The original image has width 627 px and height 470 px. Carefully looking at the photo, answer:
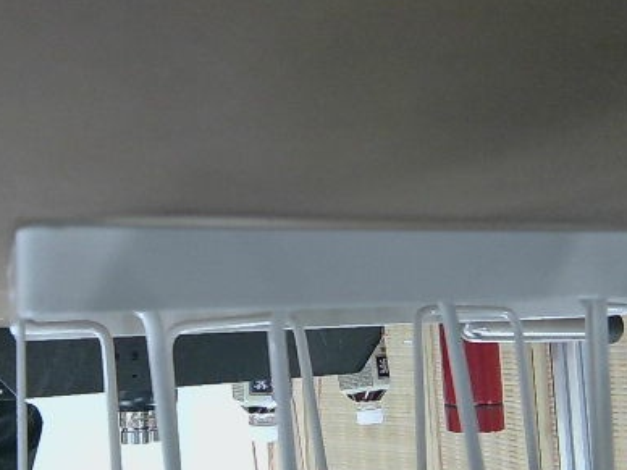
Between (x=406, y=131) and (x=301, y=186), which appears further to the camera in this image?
(x=301, y=186)

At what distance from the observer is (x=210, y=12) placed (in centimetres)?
5.1

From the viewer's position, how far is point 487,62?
2.49 inches

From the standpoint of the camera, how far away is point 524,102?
74mm

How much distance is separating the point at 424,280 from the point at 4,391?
1.341 feet

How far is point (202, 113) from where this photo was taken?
0.071 metres

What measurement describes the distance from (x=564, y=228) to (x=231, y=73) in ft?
0.357

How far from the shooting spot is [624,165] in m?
0.104

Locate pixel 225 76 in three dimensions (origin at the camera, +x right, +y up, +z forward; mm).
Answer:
(-7, 13, 62)

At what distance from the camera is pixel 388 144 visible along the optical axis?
0.086 m

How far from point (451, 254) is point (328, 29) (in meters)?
0.092

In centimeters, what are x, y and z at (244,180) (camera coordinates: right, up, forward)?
(-0.9, 0.7, 9.9)

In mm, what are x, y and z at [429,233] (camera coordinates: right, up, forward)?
(21, 0, 141)

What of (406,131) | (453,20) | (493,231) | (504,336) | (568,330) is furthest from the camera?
(568,330)

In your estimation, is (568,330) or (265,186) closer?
(265,186)

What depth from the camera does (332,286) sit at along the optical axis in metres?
0.132

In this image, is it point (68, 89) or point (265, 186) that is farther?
point (265, 186)

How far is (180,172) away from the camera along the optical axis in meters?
0.093

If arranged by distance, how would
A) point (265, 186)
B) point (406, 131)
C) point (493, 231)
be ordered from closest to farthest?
point (406, 131) → point (265, 186) → point (493, 231)

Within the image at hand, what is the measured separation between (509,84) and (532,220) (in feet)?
0.270

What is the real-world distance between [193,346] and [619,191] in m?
0.473

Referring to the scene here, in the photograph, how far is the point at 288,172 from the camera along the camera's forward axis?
0.096 meters

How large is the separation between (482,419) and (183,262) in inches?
28.98
